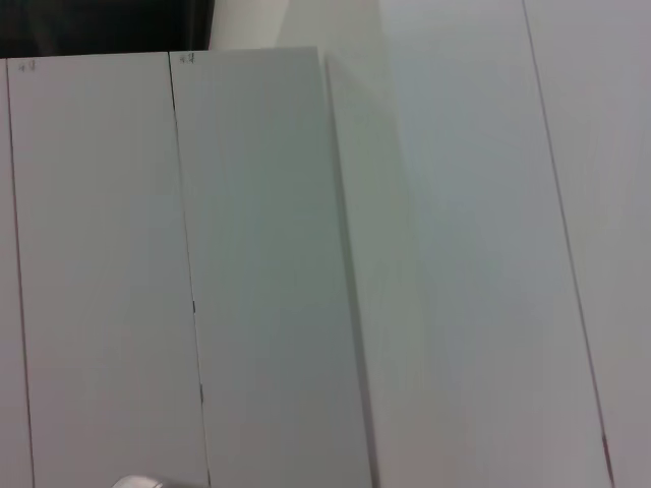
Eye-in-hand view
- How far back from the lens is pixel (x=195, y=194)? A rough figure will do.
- 56 in
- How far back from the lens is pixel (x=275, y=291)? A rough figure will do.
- 55 in
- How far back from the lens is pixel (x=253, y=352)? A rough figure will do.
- 55 in
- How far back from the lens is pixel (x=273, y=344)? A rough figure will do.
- 55 in
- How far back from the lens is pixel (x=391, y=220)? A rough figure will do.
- 45 in
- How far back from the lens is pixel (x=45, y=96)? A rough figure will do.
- 56 in
